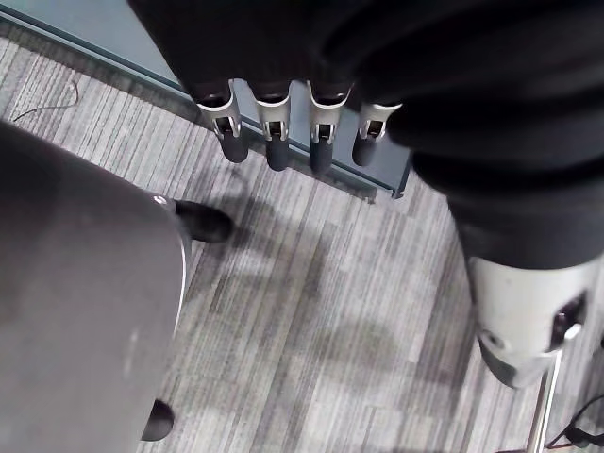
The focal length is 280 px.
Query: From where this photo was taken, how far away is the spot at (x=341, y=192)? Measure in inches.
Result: Around 26.6 inches
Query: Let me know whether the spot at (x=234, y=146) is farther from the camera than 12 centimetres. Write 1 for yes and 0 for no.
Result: 1
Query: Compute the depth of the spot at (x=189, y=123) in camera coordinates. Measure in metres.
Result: Around 0.575 metres
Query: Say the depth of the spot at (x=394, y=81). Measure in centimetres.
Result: Around 6.4 centimetres
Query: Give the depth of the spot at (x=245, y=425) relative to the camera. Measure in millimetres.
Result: Around 611 millimetres
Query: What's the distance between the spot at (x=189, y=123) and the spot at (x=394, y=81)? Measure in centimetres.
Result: Around 60.3 centimetres
